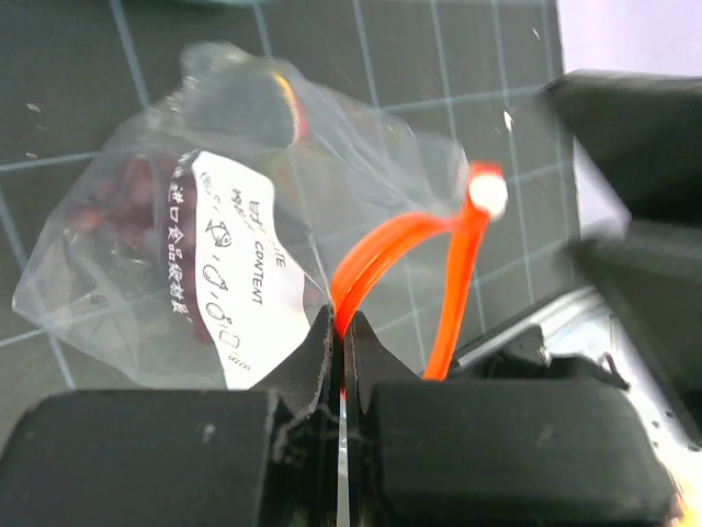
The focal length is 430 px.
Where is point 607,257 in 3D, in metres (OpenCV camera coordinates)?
(0.061, -0.002, 0.102)

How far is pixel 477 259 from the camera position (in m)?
0.53

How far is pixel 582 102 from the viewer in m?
0.15

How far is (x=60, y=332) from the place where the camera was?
295 mm

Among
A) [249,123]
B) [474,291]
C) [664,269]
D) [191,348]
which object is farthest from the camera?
[474,291]

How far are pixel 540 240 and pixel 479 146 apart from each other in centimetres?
17.5

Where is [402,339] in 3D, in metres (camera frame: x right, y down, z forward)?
(0.054, 0.081, 0.470)

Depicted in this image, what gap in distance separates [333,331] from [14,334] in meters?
0.27

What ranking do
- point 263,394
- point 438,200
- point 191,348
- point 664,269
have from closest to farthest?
point 263,394 → point 664,269 → point 191,348 → point 438,200

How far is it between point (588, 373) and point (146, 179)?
0.45 meters

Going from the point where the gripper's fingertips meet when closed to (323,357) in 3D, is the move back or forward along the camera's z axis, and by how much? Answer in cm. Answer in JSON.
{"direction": "back", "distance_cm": 5.1}

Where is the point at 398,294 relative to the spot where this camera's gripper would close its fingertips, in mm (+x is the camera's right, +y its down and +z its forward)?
(53, 13, 313)

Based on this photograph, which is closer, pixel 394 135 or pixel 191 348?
pixel 191 348

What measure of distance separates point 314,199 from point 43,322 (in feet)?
0.74

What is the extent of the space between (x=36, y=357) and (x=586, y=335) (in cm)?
69.0

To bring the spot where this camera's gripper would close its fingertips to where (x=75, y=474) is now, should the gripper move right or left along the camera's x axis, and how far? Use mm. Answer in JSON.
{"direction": "left", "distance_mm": 16}

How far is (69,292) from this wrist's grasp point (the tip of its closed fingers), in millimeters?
242

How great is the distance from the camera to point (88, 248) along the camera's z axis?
0.983ft

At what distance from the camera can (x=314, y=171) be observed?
39.5 cm

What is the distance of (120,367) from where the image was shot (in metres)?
0.32

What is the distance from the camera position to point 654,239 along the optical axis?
0.10 m

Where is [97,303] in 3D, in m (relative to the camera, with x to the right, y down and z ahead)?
(-0.182, 0.027, 0.304)

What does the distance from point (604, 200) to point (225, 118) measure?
1.948 feet

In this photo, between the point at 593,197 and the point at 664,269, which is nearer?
the point at 664,269

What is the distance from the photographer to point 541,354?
577 millimetres

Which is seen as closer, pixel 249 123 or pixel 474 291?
pixel 249 123

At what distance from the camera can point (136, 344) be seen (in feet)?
1.04
